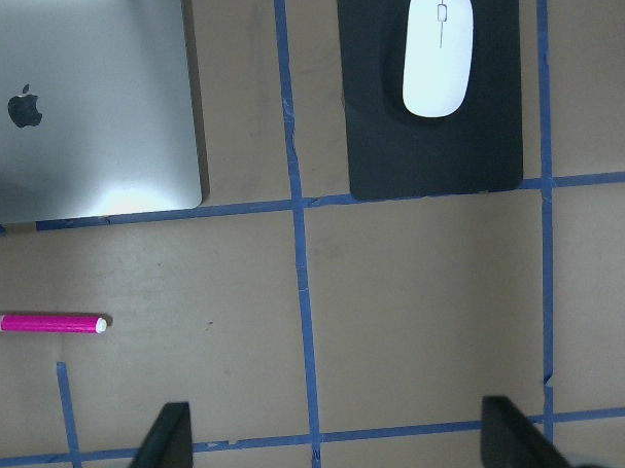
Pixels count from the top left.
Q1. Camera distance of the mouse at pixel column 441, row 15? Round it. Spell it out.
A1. Forty-two centimetres

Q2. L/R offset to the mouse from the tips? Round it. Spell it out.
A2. Eleven centimetres right

